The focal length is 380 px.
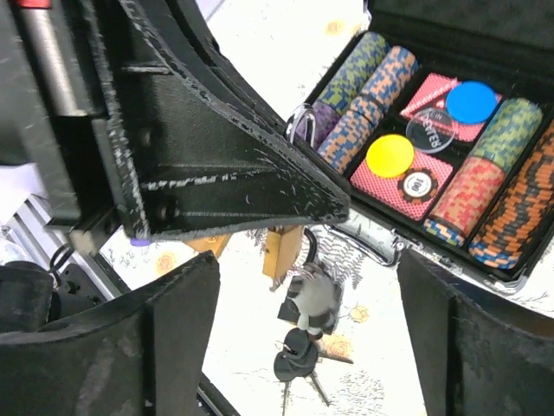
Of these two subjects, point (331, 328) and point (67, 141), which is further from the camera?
point (331, 328)

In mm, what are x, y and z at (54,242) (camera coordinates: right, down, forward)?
(-351, 54, 621)

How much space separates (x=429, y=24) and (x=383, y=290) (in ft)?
0.995

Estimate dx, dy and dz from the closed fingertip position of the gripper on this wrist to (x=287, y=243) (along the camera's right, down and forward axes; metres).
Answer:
(-0.007, -0.003, 0.027)

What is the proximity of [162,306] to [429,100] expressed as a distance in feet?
1.295

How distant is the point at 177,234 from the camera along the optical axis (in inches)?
5.87

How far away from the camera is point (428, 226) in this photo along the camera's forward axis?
12.83 inches

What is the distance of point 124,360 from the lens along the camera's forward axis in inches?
3.04

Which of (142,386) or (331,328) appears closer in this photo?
(142,386)

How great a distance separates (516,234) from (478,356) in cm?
27.2

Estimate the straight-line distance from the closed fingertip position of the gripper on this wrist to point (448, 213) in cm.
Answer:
22.1

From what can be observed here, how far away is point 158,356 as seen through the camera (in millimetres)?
94

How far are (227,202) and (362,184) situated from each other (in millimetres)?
269

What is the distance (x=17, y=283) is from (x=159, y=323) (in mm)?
398

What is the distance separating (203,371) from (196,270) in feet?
1.123

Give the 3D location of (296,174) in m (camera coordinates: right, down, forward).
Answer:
(0.008, -0.013, 0.144)

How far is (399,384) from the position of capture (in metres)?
0.328

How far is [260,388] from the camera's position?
0.384 metres

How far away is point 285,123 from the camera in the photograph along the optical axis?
0.151 m

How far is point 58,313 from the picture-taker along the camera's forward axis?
1.491 ft

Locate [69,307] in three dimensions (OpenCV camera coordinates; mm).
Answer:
(-250, 121, 473)

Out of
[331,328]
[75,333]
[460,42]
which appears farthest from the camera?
[460,42]

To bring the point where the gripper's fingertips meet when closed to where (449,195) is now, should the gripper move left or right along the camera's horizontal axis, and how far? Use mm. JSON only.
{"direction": "right", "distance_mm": 145}

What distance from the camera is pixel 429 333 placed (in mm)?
107

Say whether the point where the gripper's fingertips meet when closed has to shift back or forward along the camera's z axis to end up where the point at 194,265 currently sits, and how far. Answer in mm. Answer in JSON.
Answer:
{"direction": "back", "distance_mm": 24}

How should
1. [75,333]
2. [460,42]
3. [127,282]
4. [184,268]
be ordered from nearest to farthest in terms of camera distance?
[75,333]
[184,268]
[460,42]
[127,282]

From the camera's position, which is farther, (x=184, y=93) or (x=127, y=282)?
(x=127, y=282)
